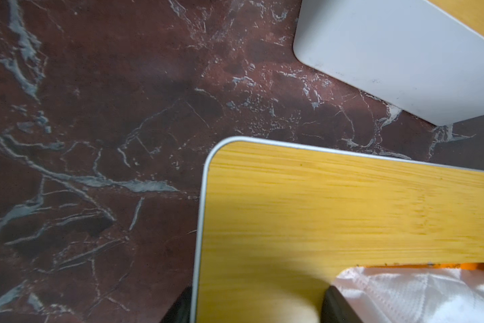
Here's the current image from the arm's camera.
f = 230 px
Which way should the end effector shift to line up with the white tissue paper at [405, 301], left or right?
Answer:
right
Measure how far the white tissue paper at [405, 301] sits above or below the gripper's centerline in the wrist view.
Answer:
6mm down
Guess how far the white tissue paper at [405, 301] is from the lens.
Answer:
~99mm
